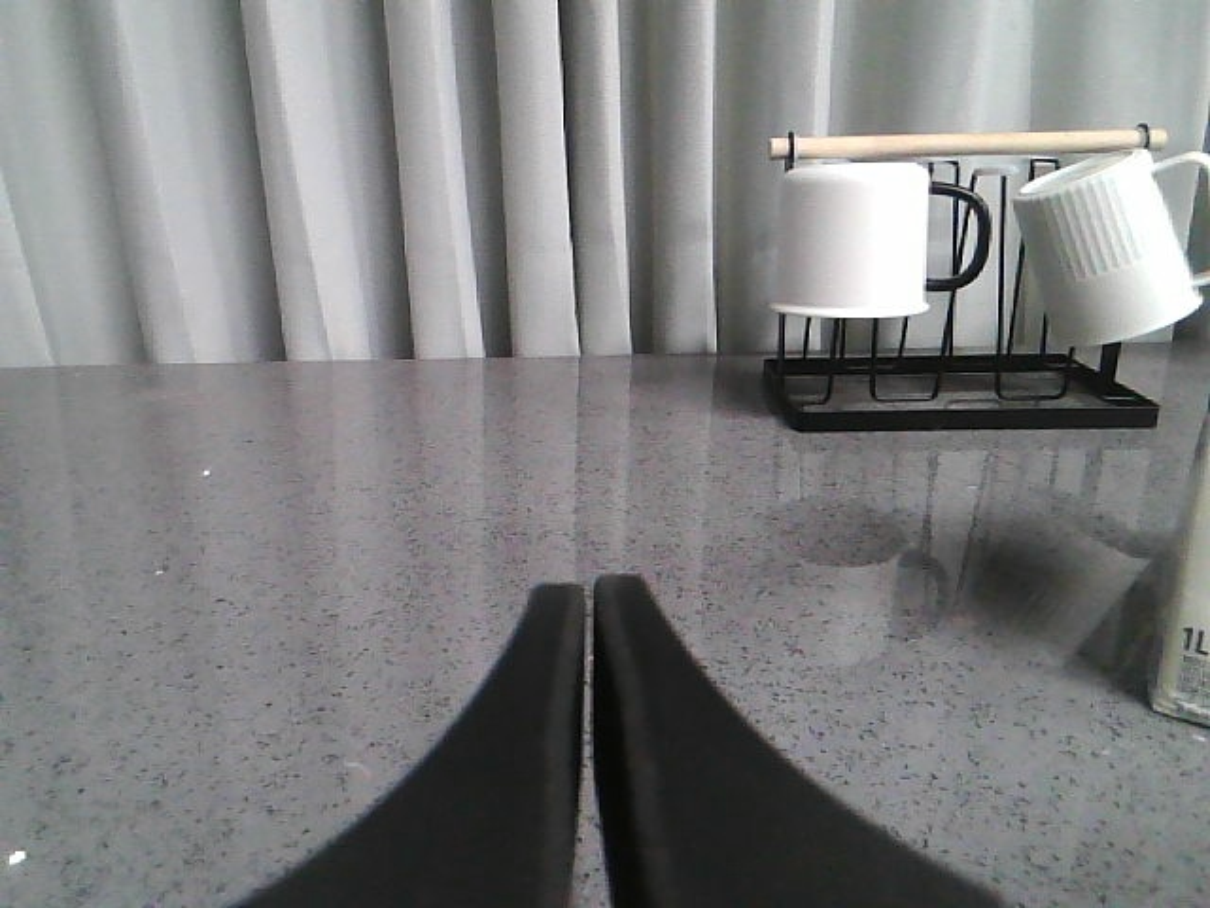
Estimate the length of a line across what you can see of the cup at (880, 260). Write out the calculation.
Actual span ≈ 8.7 cm
Edges: (880, 163), (880, 316)
Span in the image = 316 - 163 = 153 px
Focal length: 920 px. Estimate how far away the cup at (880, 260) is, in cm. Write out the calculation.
Distance = focal length · actual span / span in the image = 920 · 8.7 / 153 = 52.3 cm
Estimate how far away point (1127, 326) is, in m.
0.543
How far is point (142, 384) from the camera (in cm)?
72.4
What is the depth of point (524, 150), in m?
0.740
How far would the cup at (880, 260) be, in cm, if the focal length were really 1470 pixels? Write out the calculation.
Distance = focal length · actual span / span in the image = 1470 · 8.7 / 153 = 83.6 cm
